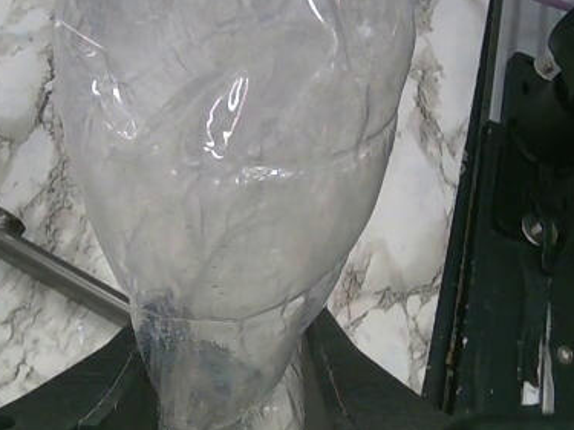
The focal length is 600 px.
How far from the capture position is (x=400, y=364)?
392mm

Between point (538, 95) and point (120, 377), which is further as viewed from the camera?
point (538, 95)

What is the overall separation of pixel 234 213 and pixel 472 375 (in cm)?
34.2

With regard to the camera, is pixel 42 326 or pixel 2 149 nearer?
pixel 42 326

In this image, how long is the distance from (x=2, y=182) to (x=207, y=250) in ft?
1.060

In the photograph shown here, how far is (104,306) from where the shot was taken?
13.29 inches

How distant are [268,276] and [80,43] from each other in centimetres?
5.1

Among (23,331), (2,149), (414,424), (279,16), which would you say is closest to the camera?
(414,424)

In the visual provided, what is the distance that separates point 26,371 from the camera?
0.329 meters

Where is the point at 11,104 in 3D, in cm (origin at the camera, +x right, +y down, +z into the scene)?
(-19.0, -7.6, 40.9)

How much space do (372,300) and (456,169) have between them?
14.6 cm

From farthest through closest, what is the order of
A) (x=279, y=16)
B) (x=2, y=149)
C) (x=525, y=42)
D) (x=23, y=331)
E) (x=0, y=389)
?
(x=525, y=42) → (x=2, y=149) → (x=23, y=331) → (x=0, y=389) → (x=279, y=16)

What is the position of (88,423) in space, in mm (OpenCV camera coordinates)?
(-25, 26, 74)

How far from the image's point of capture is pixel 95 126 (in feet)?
0.321

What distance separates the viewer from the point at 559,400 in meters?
0.407

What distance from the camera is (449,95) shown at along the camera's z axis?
0.526 meters

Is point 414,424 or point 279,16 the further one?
point 279,16

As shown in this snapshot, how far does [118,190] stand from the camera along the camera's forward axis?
0.100 m

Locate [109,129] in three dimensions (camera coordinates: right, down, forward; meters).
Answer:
(-0.029, -0.014, 0.098)

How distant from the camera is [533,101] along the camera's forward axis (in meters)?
0.493

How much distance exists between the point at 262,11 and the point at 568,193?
45.6 cm

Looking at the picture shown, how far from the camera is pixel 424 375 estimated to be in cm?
39.3

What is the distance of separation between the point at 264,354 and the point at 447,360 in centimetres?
31.3
